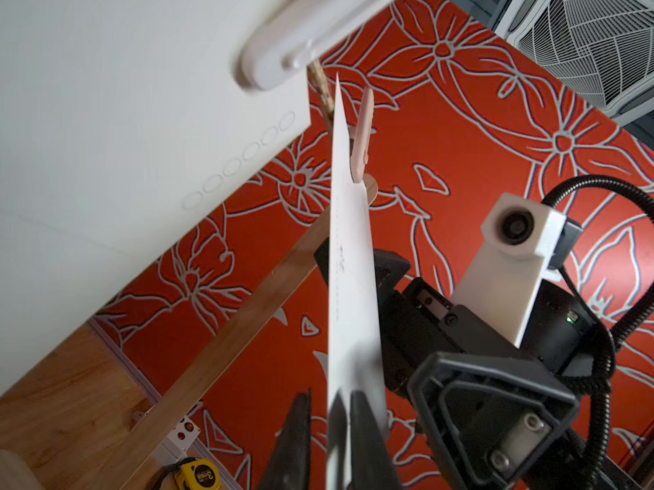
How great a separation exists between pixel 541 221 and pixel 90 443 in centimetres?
55.4

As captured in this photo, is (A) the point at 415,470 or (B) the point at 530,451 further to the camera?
(A) the point at 415,470

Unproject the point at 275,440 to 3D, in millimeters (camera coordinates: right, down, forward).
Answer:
(-102, 356, 584)

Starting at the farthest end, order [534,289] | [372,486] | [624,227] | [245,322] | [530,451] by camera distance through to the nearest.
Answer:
[624,227], [245,322], [534,289], [530,451], [372,486]

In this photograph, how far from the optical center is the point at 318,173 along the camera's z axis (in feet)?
2.00

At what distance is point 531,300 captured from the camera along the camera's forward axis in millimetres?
166

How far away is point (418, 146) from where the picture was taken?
586mm

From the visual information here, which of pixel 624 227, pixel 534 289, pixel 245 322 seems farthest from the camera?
pixel 624 227

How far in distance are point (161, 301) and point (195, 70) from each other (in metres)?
0.65

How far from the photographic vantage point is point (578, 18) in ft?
4.71

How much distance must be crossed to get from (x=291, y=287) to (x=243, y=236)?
14.96 inches

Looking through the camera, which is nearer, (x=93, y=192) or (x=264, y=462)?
(x=93, y=192)

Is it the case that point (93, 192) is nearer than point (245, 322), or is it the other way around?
point (93, 192)

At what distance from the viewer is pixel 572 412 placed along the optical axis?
0.12 m

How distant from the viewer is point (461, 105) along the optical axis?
58.2 cm

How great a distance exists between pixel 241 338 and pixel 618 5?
2.05 metres

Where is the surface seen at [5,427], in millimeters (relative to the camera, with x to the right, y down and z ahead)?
(-368, 195, 346)

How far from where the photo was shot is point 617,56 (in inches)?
56.33

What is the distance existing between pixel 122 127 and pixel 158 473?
0.53 m

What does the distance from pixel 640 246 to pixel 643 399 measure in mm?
259

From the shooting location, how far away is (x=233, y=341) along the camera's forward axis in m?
0.28

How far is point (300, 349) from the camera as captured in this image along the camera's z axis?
0.59 m

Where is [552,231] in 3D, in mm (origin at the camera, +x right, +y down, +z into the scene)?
(123, -7, 159)
